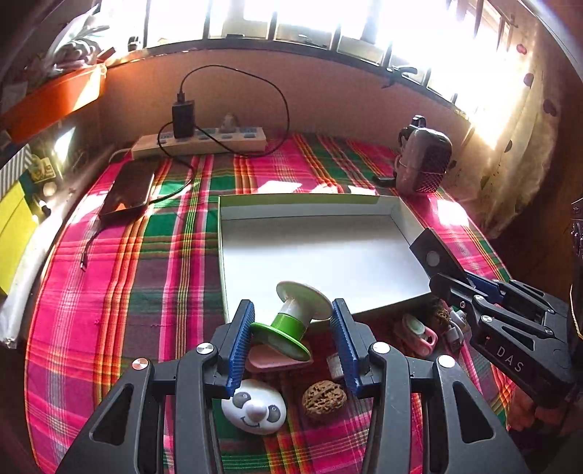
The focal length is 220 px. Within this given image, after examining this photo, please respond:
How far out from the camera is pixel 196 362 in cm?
6.7

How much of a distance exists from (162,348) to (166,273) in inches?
2.94

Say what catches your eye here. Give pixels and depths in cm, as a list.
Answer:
- pink-and-green plaid cloth [120, 277]: 17.8 cm

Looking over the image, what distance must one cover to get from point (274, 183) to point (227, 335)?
0.861 ft

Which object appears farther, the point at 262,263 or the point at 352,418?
the point at 262,263

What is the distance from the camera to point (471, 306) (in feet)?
0.358

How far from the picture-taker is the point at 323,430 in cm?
12.6

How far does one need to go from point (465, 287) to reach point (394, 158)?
0.483 m

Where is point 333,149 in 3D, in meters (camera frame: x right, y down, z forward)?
(0.091, -0.216, 0.454)

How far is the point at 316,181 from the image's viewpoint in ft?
1.121

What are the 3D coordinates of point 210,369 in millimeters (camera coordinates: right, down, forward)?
(-30, 44, 69)

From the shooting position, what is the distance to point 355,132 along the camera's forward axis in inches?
20.00

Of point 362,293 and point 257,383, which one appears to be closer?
point 257,383

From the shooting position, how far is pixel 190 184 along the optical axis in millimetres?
290

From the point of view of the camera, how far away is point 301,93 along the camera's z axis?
0.416 metres

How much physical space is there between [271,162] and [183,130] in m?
0.177

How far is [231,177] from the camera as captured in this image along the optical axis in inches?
12.11

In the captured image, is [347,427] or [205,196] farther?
[205,196]
